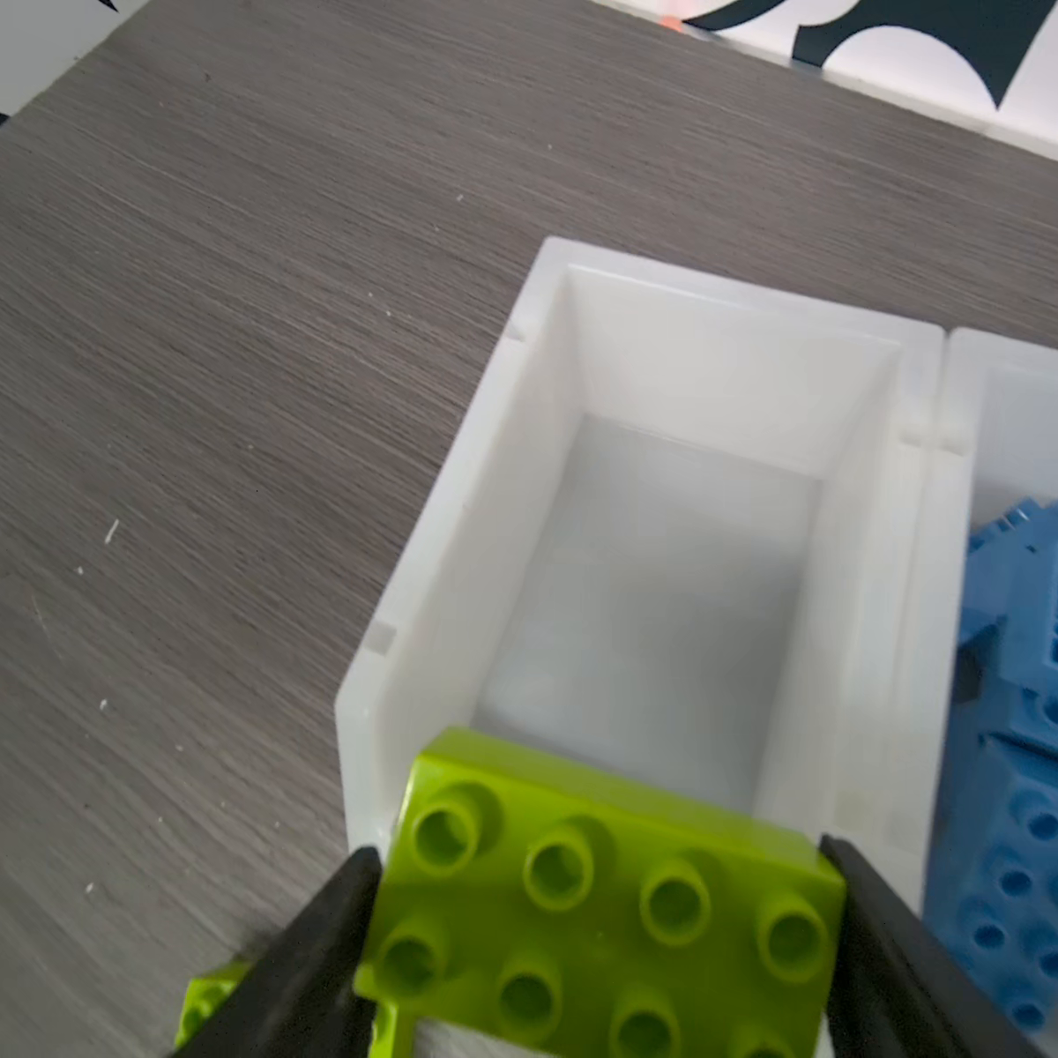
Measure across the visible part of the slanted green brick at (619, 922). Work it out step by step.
Actual span ≈ 6.0 cm
Opposite edges: (390, 859), (829, 980)
Apparent span = √((829 − 390)² + (980 − 859)²) = 455 px
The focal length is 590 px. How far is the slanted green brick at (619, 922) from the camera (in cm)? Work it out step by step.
Distance = focal length × actual span ÷ apparent span = 590 × 6.0 ÷ 455 = 7.8 cm
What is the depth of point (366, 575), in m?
0.233
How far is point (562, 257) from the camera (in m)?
0.181
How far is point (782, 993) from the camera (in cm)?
7.6
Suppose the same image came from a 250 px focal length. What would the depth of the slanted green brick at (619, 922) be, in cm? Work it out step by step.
Distance = focal length × actual span ÷ apparent span = 250 × 6.0 ÷ 455 = 3.3 cm
